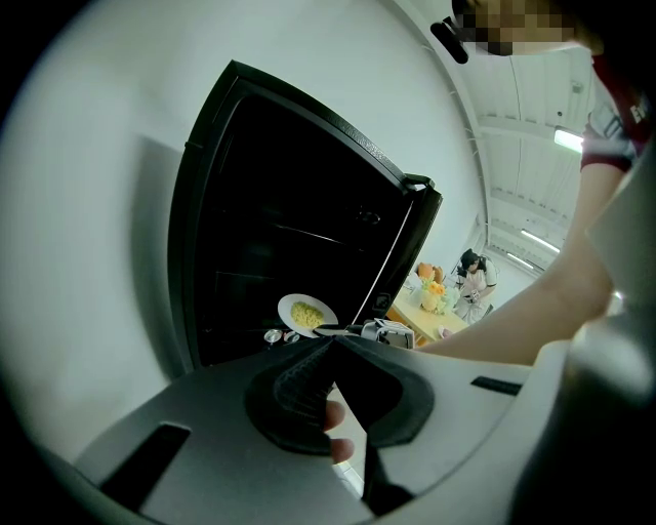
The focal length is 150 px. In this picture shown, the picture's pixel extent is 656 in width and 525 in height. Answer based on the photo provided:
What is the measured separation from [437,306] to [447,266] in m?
2.611

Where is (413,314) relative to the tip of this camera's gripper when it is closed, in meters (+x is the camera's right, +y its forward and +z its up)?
(0.298, 0.409, -0.145)

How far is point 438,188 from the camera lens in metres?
1.347

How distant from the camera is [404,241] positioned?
0.303 m

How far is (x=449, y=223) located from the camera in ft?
5.984

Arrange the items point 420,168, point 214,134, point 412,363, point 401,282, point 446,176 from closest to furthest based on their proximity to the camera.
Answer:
point 412,363
point 214,134
point 401,282
point 420,168
point 446,176

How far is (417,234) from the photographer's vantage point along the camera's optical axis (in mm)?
290

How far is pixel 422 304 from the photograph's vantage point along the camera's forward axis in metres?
0.606

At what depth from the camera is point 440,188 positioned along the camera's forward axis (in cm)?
136.7

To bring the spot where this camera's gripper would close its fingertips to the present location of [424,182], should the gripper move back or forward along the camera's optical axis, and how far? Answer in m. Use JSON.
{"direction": "forward", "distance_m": 0.148}

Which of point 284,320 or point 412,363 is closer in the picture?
point 412,363

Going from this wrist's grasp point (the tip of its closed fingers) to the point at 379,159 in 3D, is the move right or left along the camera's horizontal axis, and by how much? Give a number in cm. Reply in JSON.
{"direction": "right", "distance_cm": 7.2}

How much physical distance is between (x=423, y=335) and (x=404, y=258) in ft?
0.958

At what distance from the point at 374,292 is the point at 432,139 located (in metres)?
1.558

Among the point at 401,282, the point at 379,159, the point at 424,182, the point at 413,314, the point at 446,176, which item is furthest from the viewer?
the point at 446,176

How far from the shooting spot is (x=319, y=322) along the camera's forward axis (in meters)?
0.347

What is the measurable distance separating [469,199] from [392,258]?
9.604ft

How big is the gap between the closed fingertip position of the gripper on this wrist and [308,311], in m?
0.275

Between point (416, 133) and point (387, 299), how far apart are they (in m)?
1.348

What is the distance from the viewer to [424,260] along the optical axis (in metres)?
1.850

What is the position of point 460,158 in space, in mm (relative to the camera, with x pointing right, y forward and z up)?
(1608, 1367, 1276)

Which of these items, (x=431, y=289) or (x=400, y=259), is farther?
(x=431, y=289)

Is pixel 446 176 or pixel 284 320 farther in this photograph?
pixel 446 176

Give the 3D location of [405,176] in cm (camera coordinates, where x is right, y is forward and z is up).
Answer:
(14.8, 26.9, 16.8)

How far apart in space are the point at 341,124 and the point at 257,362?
26.3 cm

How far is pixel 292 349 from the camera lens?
85 mm

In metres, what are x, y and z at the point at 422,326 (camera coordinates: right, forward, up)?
(0.303, 0.446, -0.217)
